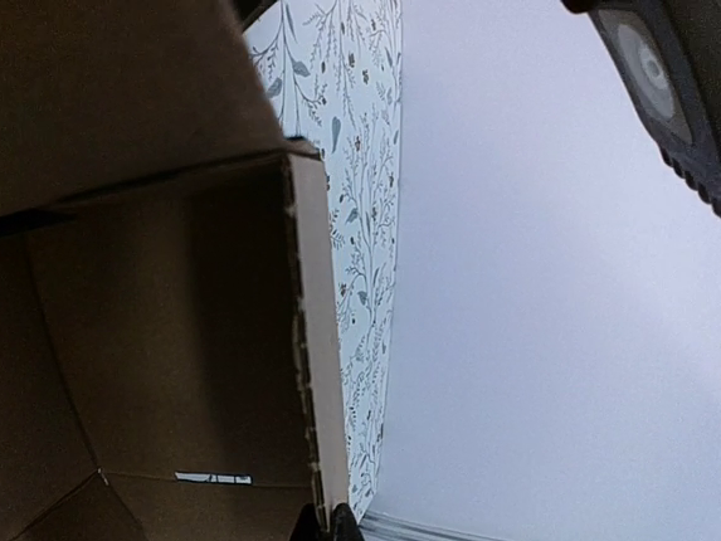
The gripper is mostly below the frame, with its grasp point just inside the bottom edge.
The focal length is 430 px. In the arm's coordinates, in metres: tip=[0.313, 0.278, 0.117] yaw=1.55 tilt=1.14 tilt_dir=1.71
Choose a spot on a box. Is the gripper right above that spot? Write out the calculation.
Box: at (130, 368)
Spot straight below the gripper: (51, 405)
Gap right in the image ≈ 0.018 m
Gap up in the image ≈ 0.016 m
Image right, in the arm's axes = (cos(yaw), sin(yaw)) = (cos(1.55), sin(1.55)) = (0.021, 1.000)
Image up, in the arm's axes = (-sin(yaw), cos(yaw)) = (-1.000, 0.021)
Move = gap right × image right + gap up × image up = 0.018 × (0.021, 1.000) + 0.016 × (-1.000, 0.021) = (-0.016, 0.018) m
Target = tip + move = (0.313, 0.278) + (-0.016, 0.018) = (0.297, 0.296) m
Distance to move = √((-0.016)² + 0.018²) = 0.024 m
Lined up (within 0.02 m)? 0.024 ≥ 0.02, so no
